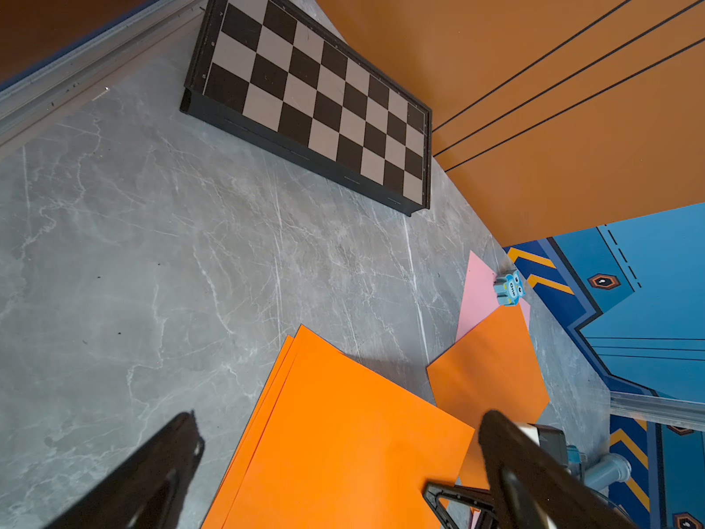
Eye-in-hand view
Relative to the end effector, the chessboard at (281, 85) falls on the left.
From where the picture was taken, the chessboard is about 311 millimeters away.
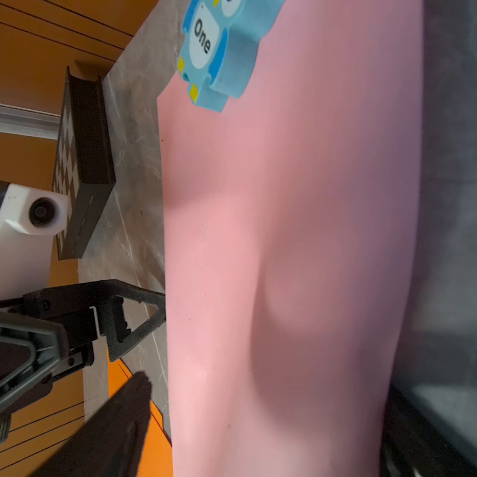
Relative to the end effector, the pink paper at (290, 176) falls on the right.
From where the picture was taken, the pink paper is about 118 millimeters away.
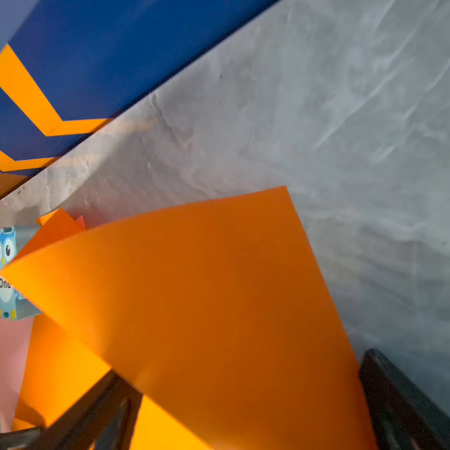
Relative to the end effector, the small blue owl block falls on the left.
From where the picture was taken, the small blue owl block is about 209 millimeters away.
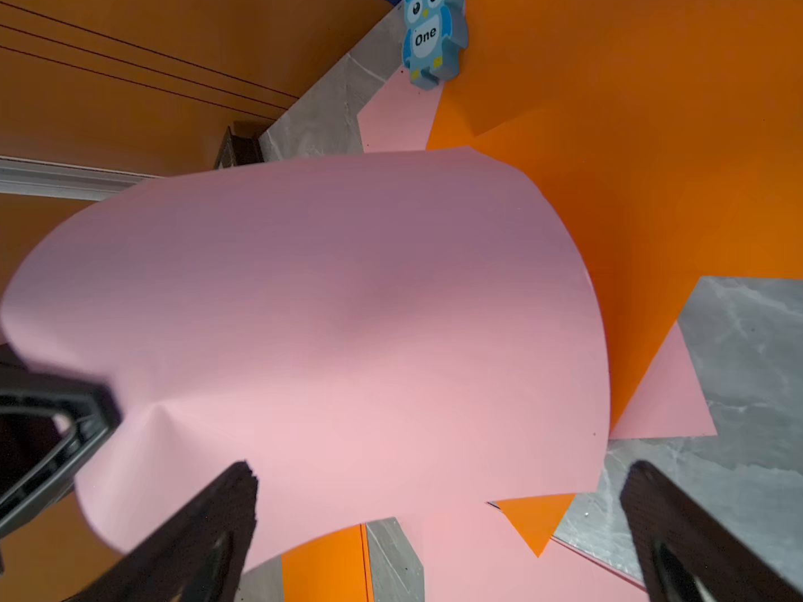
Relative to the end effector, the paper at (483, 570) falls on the right.
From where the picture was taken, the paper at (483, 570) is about 271 millimeters away.
